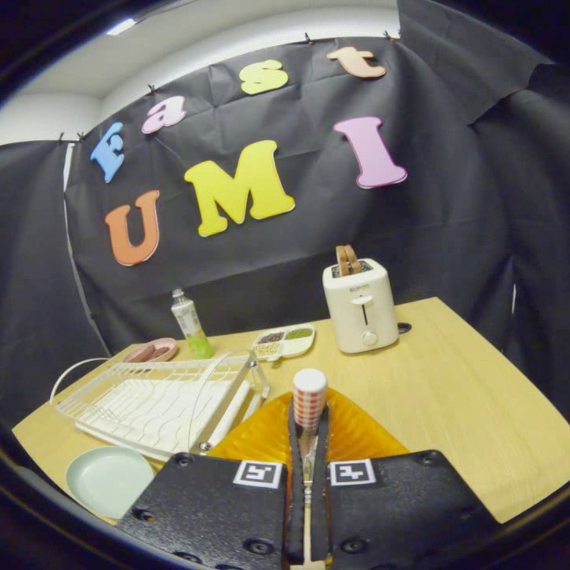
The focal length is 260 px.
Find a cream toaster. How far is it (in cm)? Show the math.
Pixel: (360, 298)
Endpoints: (329, 312), (392, 298)
Size in pixels = sqrt((392 - 329)**2 + (312 - 298)**2) = 65 px
True size ~ 12.3 cm
Distance = focal length * true size / size in pixels = 260 * 12.3 / 65 = 49.2 cm
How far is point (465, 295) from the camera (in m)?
0.720
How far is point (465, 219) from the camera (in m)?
0.658
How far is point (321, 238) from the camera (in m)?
0.777
